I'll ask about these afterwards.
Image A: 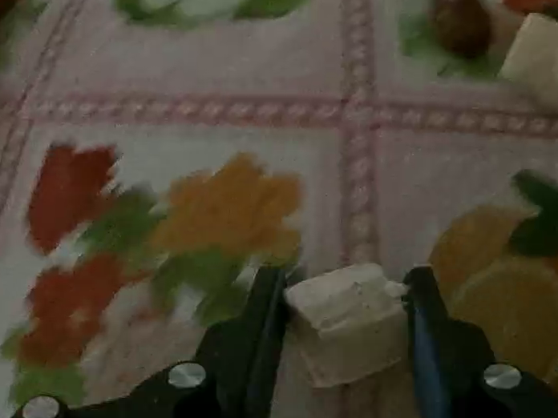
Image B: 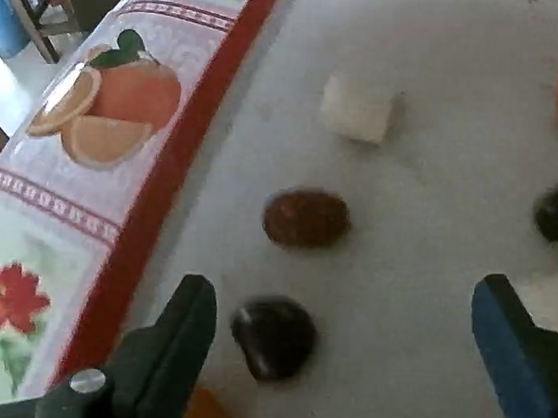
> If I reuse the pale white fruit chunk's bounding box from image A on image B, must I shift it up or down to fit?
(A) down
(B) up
B
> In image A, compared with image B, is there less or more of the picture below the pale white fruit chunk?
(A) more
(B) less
B
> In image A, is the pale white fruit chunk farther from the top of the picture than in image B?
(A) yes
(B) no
A
